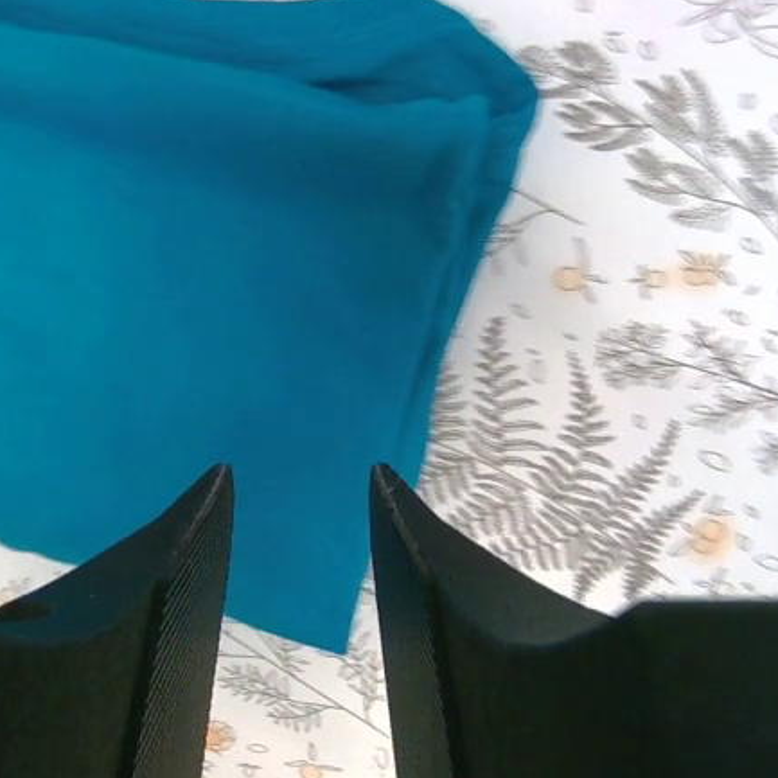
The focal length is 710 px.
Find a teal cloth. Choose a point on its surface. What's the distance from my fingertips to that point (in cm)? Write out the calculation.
Where the fingertips would meet: at (299, 478), depth ≈ 14.9 cm
Teal cloth: at (187, 225), depth ≈ 23.7 cm
Forward = object depth - fingertip depth = 23.7 - 14.9 = 8.8 cm
Right of the fingertips ≈ -3.8 cm
Down from the fingertips ≈ -7.3 cm
Straight-line distance = √(forward² + right² + down²) = √(8.8² + (-3.8)² + (-7.3)²) = 12.0 cm
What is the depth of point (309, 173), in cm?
22.4
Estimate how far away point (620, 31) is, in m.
0.218
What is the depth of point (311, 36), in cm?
22.5
